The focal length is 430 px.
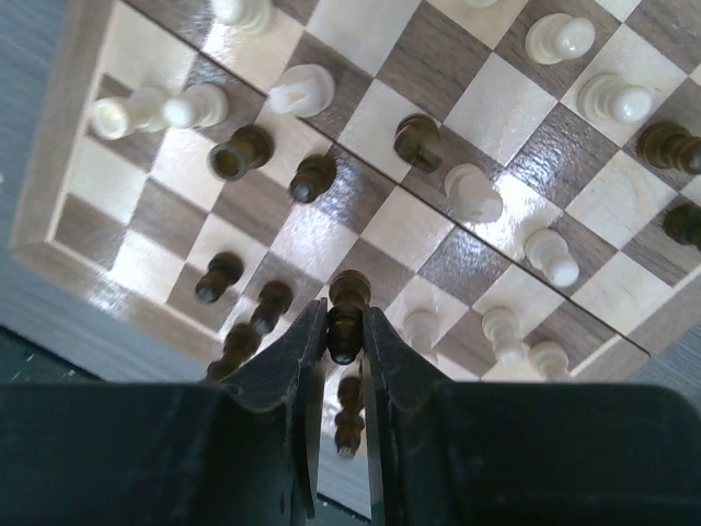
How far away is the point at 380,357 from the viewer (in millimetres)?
94

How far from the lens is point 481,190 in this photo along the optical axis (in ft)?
0.465

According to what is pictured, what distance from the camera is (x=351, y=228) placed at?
0.185 m

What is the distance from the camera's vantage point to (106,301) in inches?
8.69

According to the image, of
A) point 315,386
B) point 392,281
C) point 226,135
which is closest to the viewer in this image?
point 315,386

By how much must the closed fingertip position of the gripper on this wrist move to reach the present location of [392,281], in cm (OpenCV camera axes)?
(2.1, -1.0, 4.5)

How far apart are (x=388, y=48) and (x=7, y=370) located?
31.5cm

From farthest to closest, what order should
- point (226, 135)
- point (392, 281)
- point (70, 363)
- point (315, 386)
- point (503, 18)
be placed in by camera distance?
point (70, 363) > point (392, 281) > point (226, 135) > point (503, 18) > point (315, 386)

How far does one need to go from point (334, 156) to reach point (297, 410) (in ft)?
0.410

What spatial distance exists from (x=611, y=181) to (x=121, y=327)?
0.269 m

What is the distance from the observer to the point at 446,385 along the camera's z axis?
0.035 meters

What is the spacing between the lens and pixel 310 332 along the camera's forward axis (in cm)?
11.0

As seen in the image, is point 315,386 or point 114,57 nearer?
point 315,386

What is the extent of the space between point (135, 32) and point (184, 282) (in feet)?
0.355

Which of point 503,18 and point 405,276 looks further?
point 405,276

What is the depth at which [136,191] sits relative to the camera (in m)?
0.190

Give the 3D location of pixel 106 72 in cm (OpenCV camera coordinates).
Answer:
(-9.7, -7.5, 16.8)

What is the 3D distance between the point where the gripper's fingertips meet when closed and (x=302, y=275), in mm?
55

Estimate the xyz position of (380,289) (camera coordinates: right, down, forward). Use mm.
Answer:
(13, 13, 197)

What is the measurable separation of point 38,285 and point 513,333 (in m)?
0.265

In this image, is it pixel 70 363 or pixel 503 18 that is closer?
pixel 503 18

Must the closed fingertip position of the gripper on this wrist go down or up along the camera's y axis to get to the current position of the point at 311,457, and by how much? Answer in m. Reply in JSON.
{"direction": "down", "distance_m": 0.022}

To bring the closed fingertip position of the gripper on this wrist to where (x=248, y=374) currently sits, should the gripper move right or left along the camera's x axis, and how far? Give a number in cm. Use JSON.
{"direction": "left", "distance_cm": 1.7}

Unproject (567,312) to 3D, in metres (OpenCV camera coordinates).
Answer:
(0.097, 0.023, 0.191)

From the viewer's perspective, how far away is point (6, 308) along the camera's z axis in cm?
26.3

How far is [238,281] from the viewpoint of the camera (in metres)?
0.204

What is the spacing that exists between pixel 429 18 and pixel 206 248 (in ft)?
0.436
